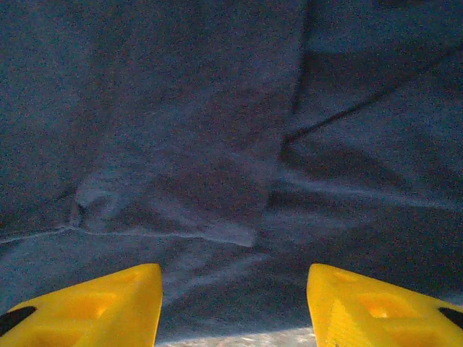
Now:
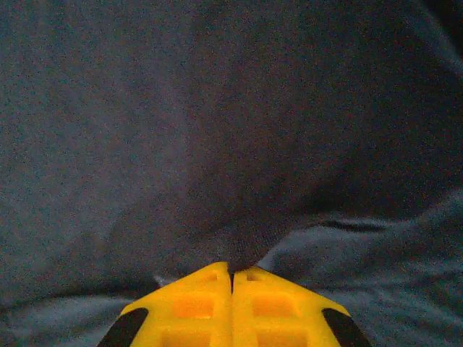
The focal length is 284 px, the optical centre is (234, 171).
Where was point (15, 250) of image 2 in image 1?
out of view
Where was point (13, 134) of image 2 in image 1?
out of view
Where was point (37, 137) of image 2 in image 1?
out of view
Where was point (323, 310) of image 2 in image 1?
on the gripper
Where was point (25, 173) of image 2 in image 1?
out of view
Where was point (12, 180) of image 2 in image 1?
out of view
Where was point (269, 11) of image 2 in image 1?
out of view
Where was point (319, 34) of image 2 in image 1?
out of view
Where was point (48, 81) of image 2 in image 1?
out of view
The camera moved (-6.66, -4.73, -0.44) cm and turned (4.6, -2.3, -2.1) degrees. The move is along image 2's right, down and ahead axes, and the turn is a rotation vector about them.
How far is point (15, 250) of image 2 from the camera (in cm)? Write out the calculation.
In image 1: out of view, so can't triangulate
Estimated depth ≈ 23.9 cm
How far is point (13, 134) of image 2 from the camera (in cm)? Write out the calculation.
In image 1: out of view, so can't triangulate
Estimated depth ≈ 20.3 cm
